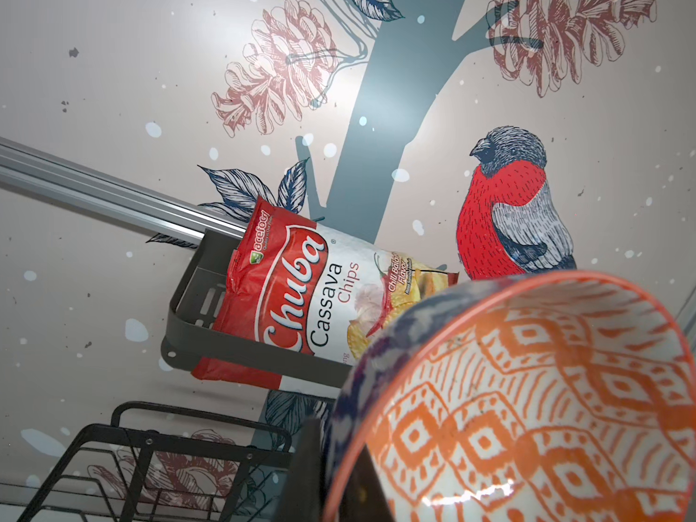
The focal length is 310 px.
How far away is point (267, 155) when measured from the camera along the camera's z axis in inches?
15.46

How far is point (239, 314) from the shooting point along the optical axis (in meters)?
0.297

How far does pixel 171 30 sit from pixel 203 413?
478 mm

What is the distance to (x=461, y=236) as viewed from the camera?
48.5cm

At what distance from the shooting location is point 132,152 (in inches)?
13.95

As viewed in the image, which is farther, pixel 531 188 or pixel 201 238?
pixel 531 188

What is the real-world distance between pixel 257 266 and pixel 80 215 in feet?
0.800

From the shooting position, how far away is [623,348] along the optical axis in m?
0.107

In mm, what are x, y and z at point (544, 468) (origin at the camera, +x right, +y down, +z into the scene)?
(73, 72, 124)

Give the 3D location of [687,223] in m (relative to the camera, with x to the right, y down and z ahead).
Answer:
(0.552, -0.057, 0.547)

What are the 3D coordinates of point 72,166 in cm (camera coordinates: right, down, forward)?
(-29.5, -9.5, 31.5)

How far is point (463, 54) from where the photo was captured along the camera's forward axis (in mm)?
414

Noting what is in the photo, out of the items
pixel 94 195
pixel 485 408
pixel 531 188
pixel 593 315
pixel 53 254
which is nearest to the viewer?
pixel 593 315

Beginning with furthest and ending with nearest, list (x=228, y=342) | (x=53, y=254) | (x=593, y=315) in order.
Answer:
(x=53, y=254) → (x=228, y=342) → (x=593, y=315)

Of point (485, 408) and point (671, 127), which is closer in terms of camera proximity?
point (485, 408)

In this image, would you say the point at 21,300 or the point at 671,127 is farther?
the point at 671,127

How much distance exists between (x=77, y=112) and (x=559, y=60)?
610 millimetres

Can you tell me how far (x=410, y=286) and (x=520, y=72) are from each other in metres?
0.323

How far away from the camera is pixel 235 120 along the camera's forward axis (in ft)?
1.222

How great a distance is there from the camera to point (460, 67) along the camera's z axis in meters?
0.417

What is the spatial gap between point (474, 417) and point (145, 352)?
1.485 ft

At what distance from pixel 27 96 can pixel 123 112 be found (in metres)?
0.093

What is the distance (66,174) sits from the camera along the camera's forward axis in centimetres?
31.1
